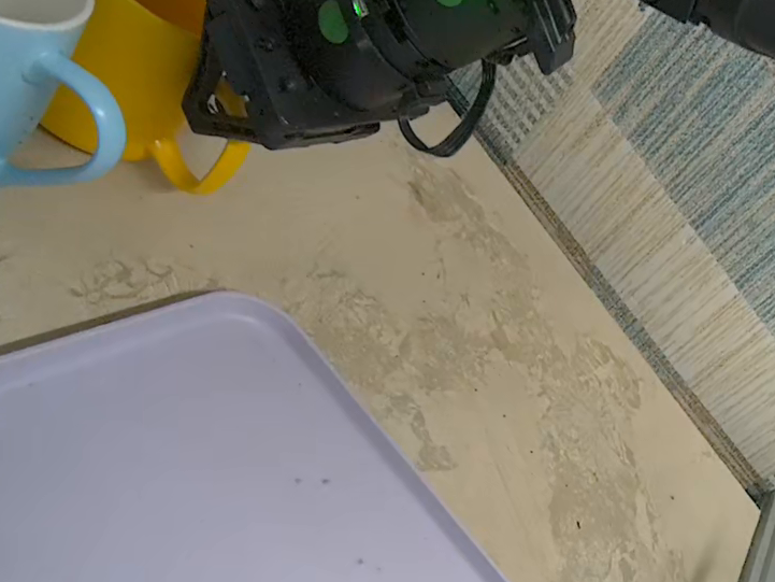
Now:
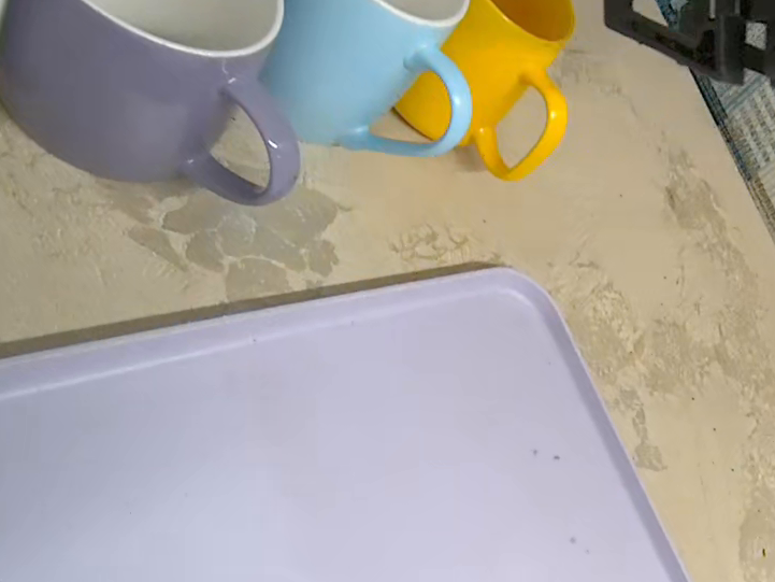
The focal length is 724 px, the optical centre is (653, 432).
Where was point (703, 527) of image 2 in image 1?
[508, 515]
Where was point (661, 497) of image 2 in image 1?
[455, 496]
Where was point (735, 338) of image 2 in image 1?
[512, 321]
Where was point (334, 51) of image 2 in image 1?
out of view
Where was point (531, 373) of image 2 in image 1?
[277, 399]
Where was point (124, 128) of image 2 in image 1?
out of view
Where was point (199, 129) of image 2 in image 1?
out of view
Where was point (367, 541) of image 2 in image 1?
out of view
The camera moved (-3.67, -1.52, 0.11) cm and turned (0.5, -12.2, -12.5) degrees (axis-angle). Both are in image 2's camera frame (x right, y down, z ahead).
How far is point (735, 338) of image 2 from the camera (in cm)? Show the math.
In image 1: (512, 321)
Lens distortion: small, but non-square pixels can throw off triangulation
Depth by eye ≈ 60.7 cm
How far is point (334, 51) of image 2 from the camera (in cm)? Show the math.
In image 1: out of view, so can't triangulate
Depth by eye ≈ 32.1 cm
